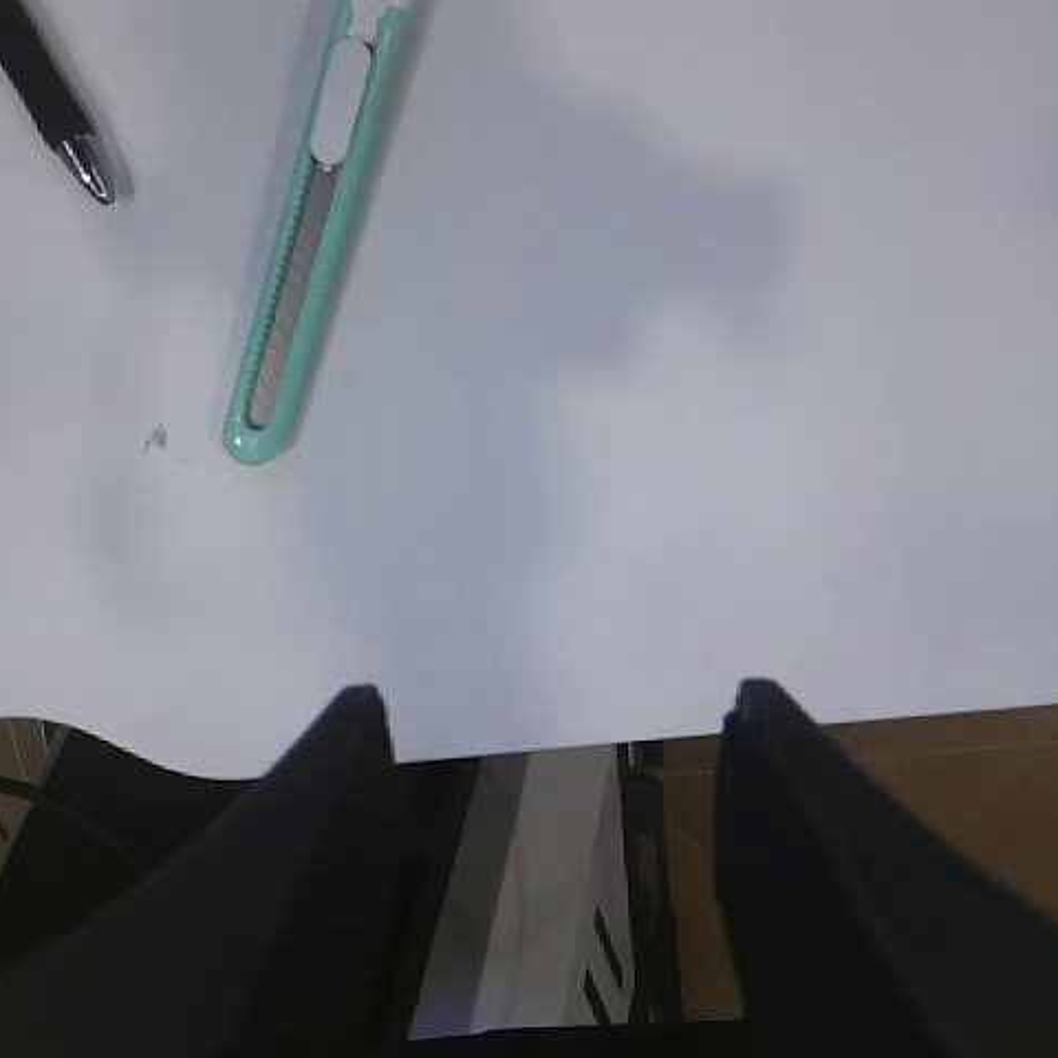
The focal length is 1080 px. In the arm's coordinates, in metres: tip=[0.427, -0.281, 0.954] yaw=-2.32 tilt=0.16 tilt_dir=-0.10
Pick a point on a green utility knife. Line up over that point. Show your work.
Green utility knife: pixel (300, 292)
Where the gripper would land: (603, 401)
Gap right in the picture ~ -0.075 m
Gap up in the picture ~ 0.027 m
Picture right, in the arm's axes = (cos(yaw), sin(yaw)) = (cos(-2.32), sin(-2.32)) = (-0.681, -0.732)
Picture up, in the arm's axes = (-sin(yaw), cos(yaw)) = (0.732, -0.681)
Move = gap right * picture right + gap up * picture up = -0.075 * (-0.681, -0.732) + 0.027 * (0.732, -0.681) = (0.071, 0.037) m
Target = tip + move = (0.427, -0.281) + (0.071, 0.037) = (0.498, -0.244) m
Distance to move = sqrt(0.071**2 + 0.037**2) = 0.080 m
Lined up before the move (within 0.02 m)? 0.080 >= 0.02, so no
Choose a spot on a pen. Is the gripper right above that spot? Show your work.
Pen: pixel (20, 65)
Where the gripper would land: (603, 401)
Gap right in the picture ~ -0.140 m
Gap up in the picture ~ 0.080 m
Picture right, in the arm's axes = (cos(yaw), sin(yaw)) = (cos(-2.32), sin(-2.32)) = (-0.681, -0.732)
Picture up, in the arm's axes = (-sin(yaw), cos(yaw)) = (0.732, -0.681)
Move = gap right * picture right + gap up * picture up = -0.140 * (-0.681, -0.732) + 0.080 * (0.732, -0.681) = (0.154, 0.048) m
Target = tip + move = (0.427, -0.281) + (0.154, 0.048) = (0.581, -0.233) m
Distance to move = sqrt(0.154**2 + 0.048**2) = 0.161 m
Lined up (within 0.02 m)? 0.161 >= 0.02, so no
